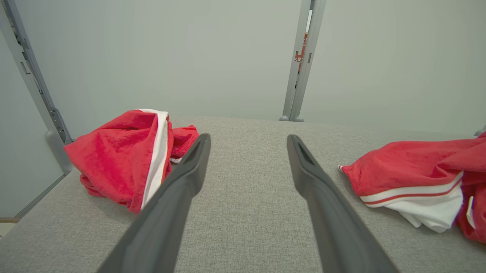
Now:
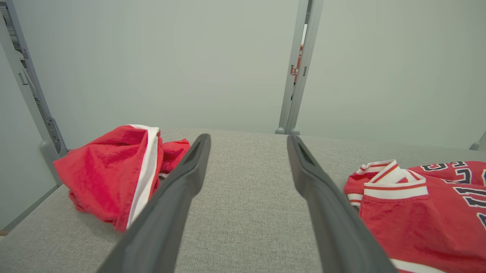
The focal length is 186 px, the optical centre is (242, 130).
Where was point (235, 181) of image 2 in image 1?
[244, 165]
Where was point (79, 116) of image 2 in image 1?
[82, 106]
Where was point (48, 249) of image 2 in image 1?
[62, 231]
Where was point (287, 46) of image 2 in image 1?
[292, 32]
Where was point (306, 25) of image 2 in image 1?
[310, 12]
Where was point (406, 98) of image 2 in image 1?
[412, 85]
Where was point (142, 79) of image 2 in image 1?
[145, 67]
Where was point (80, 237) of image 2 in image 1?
[94, 220]
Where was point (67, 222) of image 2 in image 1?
[80, 206]
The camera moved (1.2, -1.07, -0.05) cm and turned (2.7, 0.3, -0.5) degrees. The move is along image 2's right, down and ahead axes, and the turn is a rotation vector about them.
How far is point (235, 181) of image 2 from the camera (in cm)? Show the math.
Match in image 1: (244, 165)
Lens distortion: small
Without the rotation = (244, 165) rotated by (-2.7, -0.3, 0.5) degrees = (243, 174)
Parallax in x = 243 - 235 = 8 px, too small to triangulate
Estimated depth ≈ 29.8 cm
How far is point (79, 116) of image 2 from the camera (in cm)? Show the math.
Match in image 1: (82, 106)
Lens distortion: too large to triangulate
Estimated depth ≈ 75.6 cm
